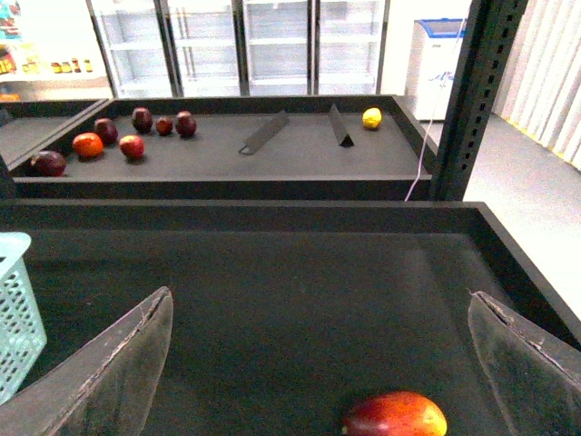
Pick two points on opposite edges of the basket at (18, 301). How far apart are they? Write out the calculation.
Physical size ≈ 20.3 cm
Opposite edges: (23, 232), (23, 381)
Size in the image = 381 − 232 = 149 px
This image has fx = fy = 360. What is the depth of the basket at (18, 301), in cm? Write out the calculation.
Depth = focal length × physical size / size in the image = 360 × 20.3 / 149 = 49.0 cm
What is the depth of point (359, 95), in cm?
137.9
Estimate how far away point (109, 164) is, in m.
1.053
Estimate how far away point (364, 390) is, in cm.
47.3
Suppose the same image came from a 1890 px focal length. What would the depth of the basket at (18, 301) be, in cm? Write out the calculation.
Depth = focal length × physical size / size in the image = 1890 × 20.3 / 149 = 257.5 cm
